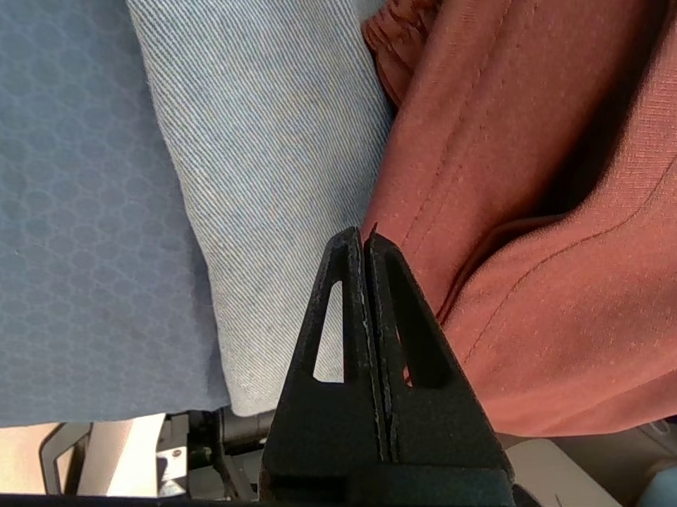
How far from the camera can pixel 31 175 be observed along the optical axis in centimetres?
13.1

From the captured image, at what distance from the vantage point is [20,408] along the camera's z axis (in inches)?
7.11

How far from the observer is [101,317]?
163 mm

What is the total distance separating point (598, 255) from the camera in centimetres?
16.2

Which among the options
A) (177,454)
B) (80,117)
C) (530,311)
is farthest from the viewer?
(177,454)

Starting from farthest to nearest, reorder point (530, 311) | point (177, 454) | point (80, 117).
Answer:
1. point (177, 454)
2. point (530, 311)
3. point (80, 117)

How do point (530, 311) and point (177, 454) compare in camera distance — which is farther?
point (177, 454)

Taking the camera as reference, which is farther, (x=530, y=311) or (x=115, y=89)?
(x=530, y=311)

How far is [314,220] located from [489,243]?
63mm

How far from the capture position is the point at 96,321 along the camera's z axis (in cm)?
16.4

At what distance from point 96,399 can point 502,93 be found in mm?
196

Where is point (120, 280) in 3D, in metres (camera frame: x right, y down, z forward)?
(-0.077, 0.010, 0.157)

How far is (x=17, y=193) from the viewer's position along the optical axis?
0.431ft

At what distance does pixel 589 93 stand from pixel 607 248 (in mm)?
54

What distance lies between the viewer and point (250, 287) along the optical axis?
174 millimetres

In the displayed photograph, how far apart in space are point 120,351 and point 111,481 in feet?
1.794

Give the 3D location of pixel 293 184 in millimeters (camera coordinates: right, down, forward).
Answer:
(-16, -24, 161)

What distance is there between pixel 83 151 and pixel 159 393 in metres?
0.117

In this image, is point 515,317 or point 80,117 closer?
point 80,117

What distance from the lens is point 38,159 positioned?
0.130 meters

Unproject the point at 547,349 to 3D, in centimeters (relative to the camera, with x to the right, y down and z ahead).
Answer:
(8.4, 3.9, 18.6)

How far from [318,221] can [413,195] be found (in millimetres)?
42

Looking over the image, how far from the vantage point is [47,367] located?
16.9 cm
